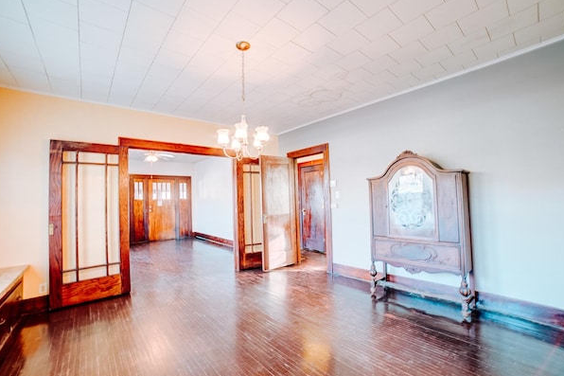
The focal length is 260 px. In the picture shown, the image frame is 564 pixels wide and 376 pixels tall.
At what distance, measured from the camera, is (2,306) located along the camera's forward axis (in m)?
2.54

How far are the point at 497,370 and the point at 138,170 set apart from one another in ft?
32.1

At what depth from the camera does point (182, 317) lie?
3210mm

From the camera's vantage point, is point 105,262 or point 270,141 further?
point 270,141

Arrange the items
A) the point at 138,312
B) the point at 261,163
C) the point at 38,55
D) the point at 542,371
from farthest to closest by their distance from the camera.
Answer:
the point at 261,163, the point at 138,312, the point at 38,55, the point at 542,371

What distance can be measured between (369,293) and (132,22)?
433 centimetres

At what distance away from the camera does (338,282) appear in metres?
4.41

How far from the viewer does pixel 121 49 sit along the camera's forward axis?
2.61 meters

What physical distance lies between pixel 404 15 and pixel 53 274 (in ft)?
16.6

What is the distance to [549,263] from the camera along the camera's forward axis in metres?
2.78

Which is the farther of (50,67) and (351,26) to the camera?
(50,67)

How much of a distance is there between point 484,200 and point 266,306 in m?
3.08

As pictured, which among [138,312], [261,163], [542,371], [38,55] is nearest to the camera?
[542,371]

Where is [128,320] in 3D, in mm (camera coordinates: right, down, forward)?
(-1867, 1605, 3159)

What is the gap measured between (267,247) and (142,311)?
240 centimetres

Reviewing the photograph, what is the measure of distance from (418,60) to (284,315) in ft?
11.3

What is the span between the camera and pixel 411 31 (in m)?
2.47

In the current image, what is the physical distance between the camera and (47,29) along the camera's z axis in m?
2.28

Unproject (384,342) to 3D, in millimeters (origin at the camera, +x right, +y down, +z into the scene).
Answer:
(1008, 1513, 2571)

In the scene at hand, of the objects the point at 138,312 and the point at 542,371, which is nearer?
the point at 542,371

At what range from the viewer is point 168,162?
944cm

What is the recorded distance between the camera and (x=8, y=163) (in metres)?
3.32

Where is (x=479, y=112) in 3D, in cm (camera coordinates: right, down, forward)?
(247, -95, 322)
